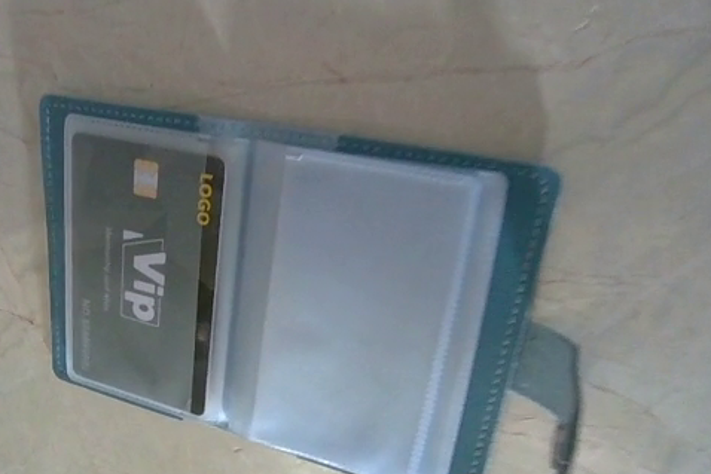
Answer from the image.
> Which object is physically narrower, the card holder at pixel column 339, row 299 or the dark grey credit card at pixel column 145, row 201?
the dark grey credit card
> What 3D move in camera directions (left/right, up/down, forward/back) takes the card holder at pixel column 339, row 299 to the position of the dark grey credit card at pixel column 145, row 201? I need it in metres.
0.059 meters to the left, then 0.030 meters up, then 0.012 meters forward
